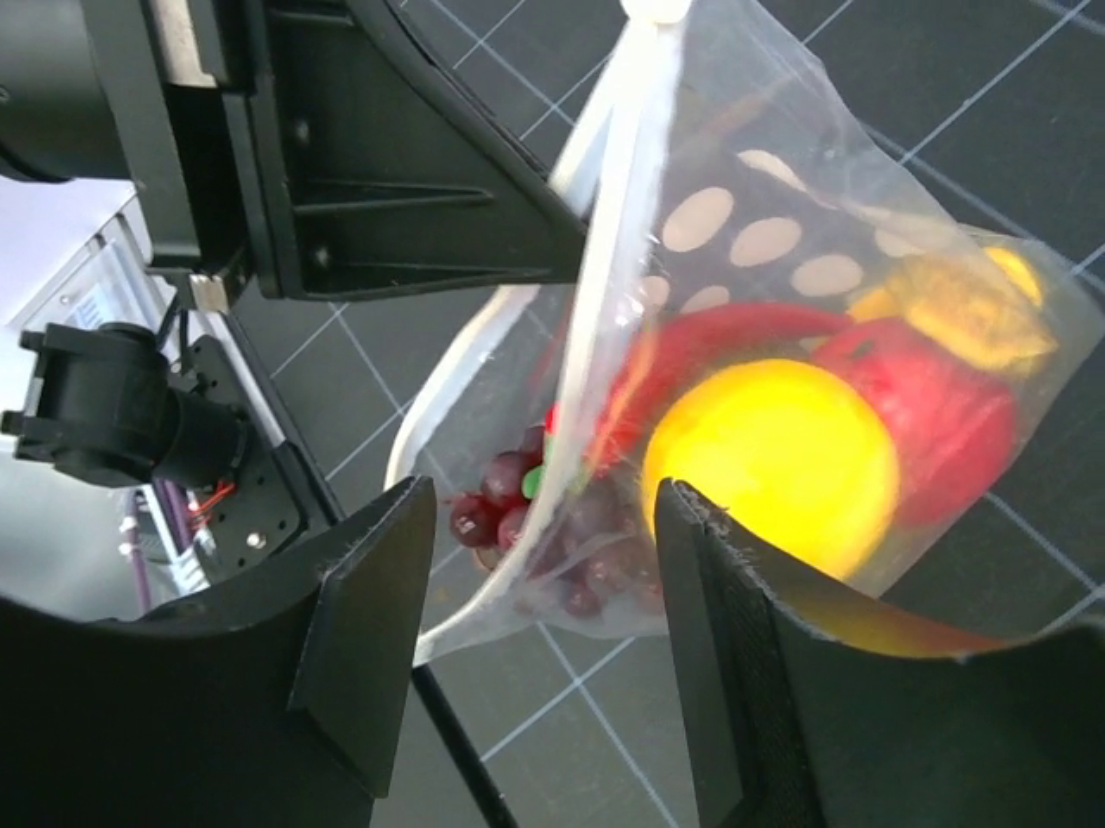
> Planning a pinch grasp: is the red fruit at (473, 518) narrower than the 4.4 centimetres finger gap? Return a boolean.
true
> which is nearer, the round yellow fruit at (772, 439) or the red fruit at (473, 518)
round yellow fruit
